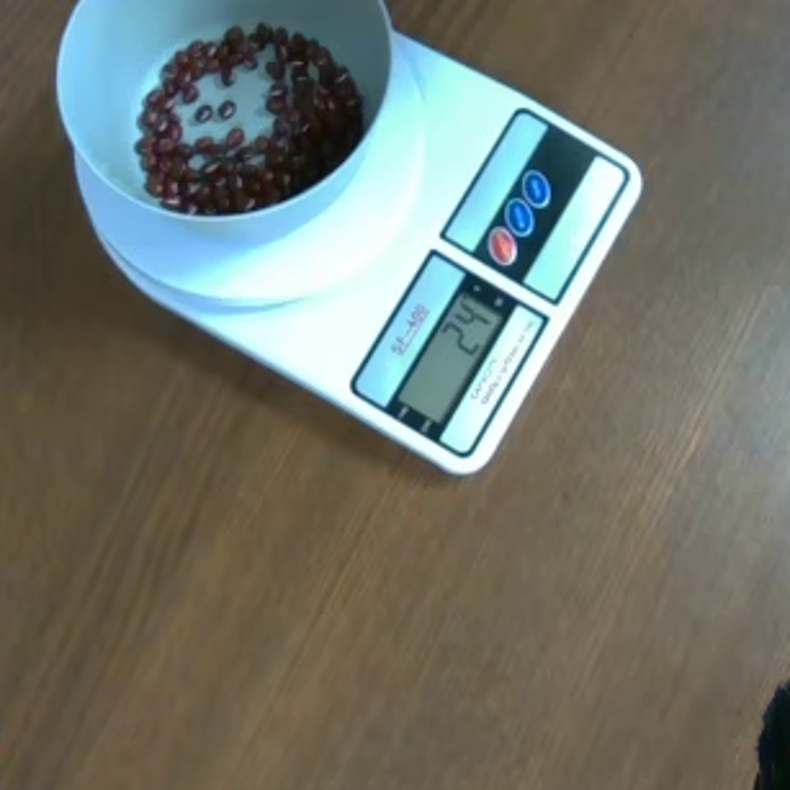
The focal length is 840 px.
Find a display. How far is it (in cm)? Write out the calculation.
Position in the image: (433, 384)
Edges: (420, 410), (480, 305)
Span in the image = √((480 - 420)² + (410 - 305)²) = 121 px
Physical span ≈ 5.0 cm
Distance = focal length · physical span / span in the image = 840 · 5.0 / 121 = 34.7 cm
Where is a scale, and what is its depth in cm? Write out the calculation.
Position in the image: (400, 304)
Edges: (254, 360), (433, 52)
Span in the image = √((433 - 254)² + (360 - 52)²) = 356 px
Physical span ≈ 15.3 cm
Distance = focal length · physical span / span in the image = 840 · 15.3 / 356 = 36.1 cm
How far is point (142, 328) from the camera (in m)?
0.37
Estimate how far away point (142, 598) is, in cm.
34.3
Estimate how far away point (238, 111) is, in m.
0.34
